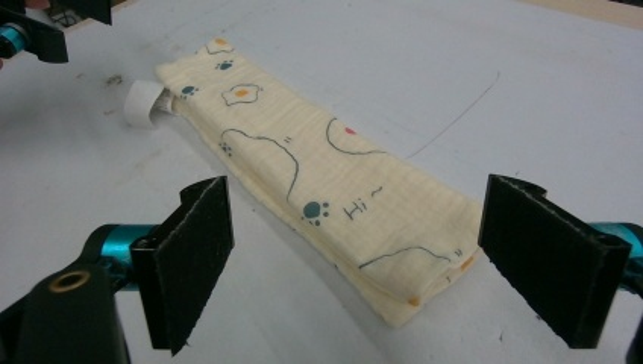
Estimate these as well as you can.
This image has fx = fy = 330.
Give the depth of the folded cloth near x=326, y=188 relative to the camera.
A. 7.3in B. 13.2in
A.
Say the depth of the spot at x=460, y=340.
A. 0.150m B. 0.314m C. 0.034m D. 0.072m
A.
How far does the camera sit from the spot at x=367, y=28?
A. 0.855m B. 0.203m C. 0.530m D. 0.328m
D.
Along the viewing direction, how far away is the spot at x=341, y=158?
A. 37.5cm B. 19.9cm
B.
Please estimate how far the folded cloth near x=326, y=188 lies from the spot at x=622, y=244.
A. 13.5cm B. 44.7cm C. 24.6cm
A.
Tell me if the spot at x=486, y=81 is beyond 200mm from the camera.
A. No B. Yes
B.
